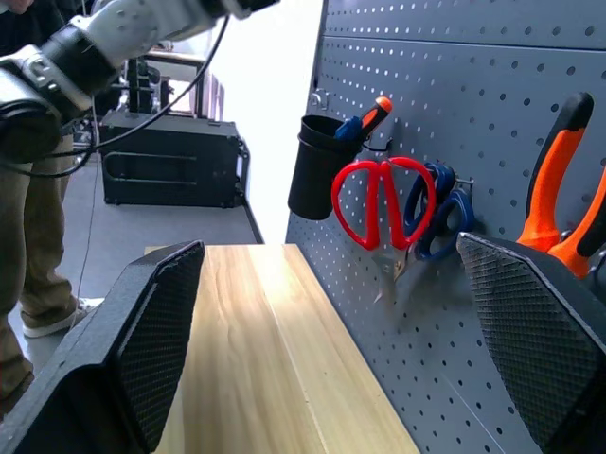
**Question:** How far do you reckon pixel x=506, y=290 is from pixel x=535, y=392 in millimeters? Roughly is fine.
**Answer:** 21 millimetres.

**Question:** distance from pixel x=308, y=396 to pixel x=330, y=156 in millimeters? Roughly is fine.
**Answer:** 280 millimetres.

**Question:** what is distance of pixel x=357, y=407 to the camera
Report lengths in millimeters. Roughly is fine.
**Answer:** 429 millimetres.

